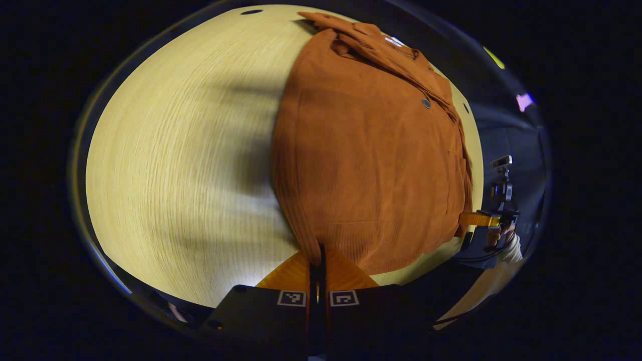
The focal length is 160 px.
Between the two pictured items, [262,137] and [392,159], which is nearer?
[262,137]

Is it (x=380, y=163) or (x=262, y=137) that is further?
(x=380, y=163)

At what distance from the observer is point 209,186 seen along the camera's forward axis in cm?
11.3

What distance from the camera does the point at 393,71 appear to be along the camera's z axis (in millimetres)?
170

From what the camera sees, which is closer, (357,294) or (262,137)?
(357,294)

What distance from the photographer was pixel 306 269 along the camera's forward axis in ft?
0.313

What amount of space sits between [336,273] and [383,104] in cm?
20.7

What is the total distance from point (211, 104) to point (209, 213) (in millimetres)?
115

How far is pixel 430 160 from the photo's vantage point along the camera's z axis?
19.4cm

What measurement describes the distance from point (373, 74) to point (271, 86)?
14.0 cm

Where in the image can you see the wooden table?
(175, 150)

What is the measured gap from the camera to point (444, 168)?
0.684 feet

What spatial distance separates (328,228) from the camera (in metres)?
0.142

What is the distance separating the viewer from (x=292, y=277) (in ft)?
0.277

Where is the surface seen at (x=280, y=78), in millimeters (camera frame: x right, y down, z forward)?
(-40, -124, 128)

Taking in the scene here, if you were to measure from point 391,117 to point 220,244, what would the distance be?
0.807 feet

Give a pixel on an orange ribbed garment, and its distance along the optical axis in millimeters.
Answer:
(371, 150), 157 millimeters

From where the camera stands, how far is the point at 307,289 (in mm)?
72

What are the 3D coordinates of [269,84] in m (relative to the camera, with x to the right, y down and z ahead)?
(-0.050, -0.113, 0.125)
